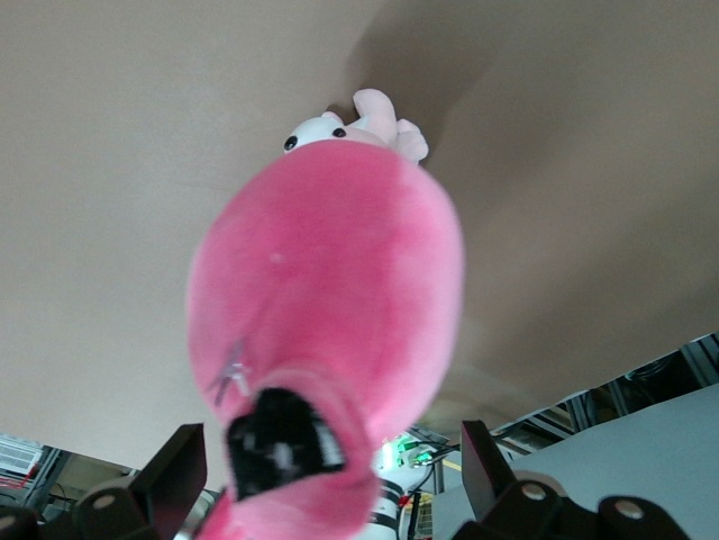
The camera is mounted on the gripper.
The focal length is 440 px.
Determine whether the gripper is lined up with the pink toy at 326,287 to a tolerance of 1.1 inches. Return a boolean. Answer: False
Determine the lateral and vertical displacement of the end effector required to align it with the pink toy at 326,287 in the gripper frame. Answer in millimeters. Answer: Left 4 millimeters, then up 50 millimeters.
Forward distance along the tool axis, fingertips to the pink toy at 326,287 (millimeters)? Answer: 26 millimeters.
